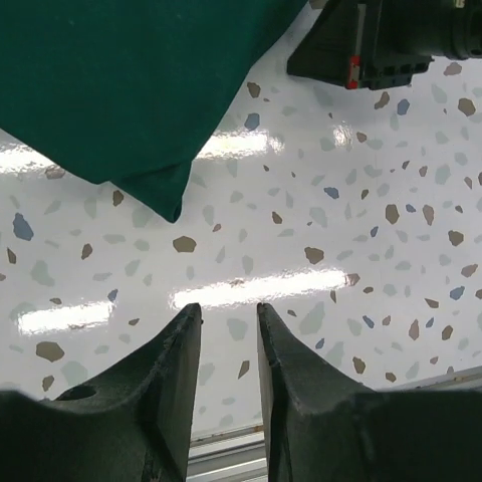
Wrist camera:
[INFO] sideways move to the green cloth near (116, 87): left by 7.9cm
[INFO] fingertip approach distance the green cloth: 16.7cm
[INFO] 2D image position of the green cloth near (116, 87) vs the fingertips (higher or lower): higher
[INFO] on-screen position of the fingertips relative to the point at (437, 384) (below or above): above
